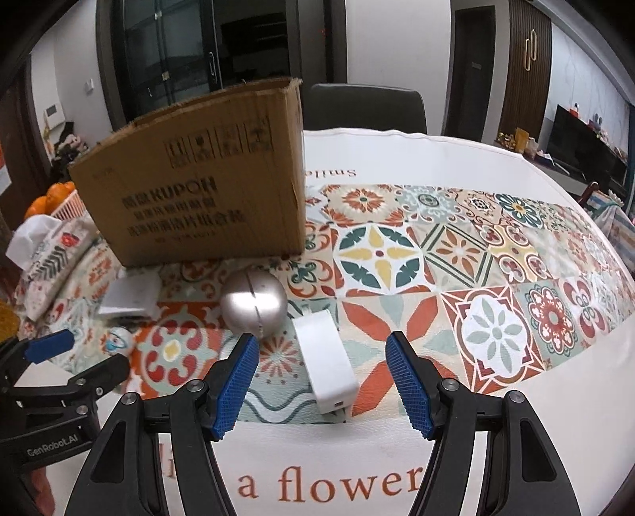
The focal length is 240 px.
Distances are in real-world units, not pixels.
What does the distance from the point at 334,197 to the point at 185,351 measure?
0.795 ft

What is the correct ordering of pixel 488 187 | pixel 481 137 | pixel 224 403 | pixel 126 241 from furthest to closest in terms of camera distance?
pixel 481 137 → pixel 488 187 → pixel 126 241 → pixel 224 403

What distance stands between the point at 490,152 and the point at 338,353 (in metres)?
0.655

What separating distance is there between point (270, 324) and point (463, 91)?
3.630 m

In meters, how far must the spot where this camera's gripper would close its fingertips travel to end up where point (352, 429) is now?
0.064

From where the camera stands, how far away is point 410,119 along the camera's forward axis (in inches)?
23.76

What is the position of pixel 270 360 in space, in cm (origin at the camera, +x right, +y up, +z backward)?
(-3.6, -6.2, -16.4)

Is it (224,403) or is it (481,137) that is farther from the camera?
(481,137)

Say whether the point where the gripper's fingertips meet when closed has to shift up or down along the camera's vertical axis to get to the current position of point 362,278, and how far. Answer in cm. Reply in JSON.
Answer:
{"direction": "up", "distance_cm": 3.3}

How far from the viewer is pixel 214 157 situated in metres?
0.147

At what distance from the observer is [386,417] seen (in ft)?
0.438

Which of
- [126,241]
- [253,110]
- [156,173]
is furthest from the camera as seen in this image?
[126,241]

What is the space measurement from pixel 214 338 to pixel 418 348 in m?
0.156

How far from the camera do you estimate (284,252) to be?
0.746 feet

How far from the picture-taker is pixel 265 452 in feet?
0.395

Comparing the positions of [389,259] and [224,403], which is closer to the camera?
[224,403]

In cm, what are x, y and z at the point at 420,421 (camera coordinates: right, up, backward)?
(3.4, -5.1, -6.8)

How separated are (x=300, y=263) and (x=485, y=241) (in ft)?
0.702

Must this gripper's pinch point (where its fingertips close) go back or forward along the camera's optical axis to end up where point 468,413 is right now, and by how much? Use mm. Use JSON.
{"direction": "back", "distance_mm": 73}

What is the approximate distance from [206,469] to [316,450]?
105 mm

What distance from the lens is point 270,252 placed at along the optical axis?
0.227 meters

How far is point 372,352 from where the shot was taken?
0.542ft

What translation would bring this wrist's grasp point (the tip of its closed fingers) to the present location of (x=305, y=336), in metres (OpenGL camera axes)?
(-0.010, 0.002, 0.000)

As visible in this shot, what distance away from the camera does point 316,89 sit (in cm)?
59.0

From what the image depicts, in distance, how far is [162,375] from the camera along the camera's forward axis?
0.497 feet

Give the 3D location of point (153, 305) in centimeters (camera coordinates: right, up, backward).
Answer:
(-15.8, -3.0, -19.0)
